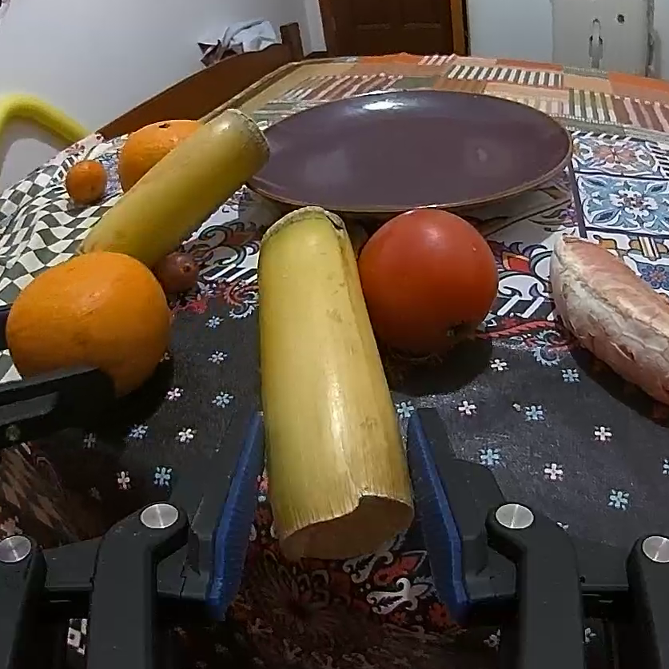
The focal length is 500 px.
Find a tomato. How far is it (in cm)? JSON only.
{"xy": [430, 278], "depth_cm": 15.4}
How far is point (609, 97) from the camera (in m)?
0.91
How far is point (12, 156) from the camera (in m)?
1.18
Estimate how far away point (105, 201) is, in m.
0.34
